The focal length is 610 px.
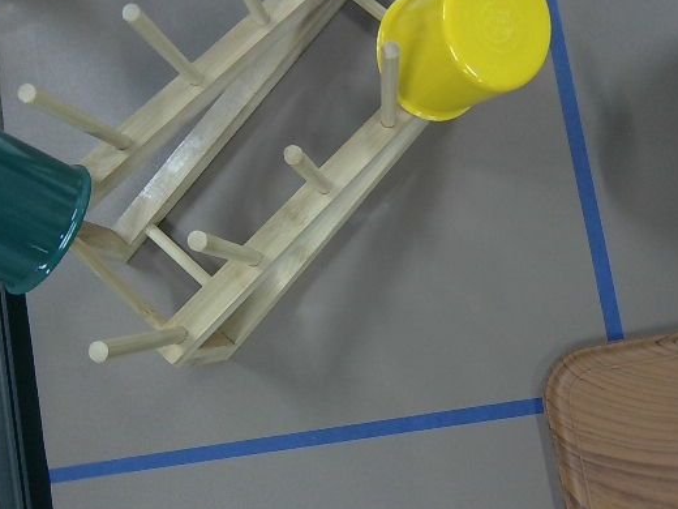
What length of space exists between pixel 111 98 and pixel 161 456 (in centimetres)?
25.8

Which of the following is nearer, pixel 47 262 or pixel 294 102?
pixel 47 262

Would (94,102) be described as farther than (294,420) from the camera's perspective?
Yes

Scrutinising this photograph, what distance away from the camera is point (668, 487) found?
1.154ft

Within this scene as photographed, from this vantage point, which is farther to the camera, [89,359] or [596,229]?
[89,359]

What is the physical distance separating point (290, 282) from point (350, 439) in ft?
0.36

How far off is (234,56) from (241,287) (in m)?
0.14

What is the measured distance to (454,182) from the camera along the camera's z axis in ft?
1.33

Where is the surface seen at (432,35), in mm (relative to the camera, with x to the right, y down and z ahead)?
(47, -110, 307)

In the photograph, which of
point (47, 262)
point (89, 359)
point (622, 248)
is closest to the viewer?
point (47, 262)

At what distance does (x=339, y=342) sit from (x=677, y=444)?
217 millimetres

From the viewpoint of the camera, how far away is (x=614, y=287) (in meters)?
0.38

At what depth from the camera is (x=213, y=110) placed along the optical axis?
0.42m

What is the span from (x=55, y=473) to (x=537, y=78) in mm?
430

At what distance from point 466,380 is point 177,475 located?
0.21 metres

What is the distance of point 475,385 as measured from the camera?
0.39 m

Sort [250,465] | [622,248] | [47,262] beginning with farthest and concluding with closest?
1. [250,465]
2. [622,248]
3. [47,262]

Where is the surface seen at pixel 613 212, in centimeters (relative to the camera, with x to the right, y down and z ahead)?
(17.7, -2.7, 38.6)

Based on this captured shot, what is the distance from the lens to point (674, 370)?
1.176 feet

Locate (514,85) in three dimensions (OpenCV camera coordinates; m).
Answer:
(0.088, -0.085, 0.304)

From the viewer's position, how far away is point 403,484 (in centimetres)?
38.9

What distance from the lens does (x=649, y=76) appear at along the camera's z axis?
1.282 ft

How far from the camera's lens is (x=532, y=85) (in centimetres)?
40.3
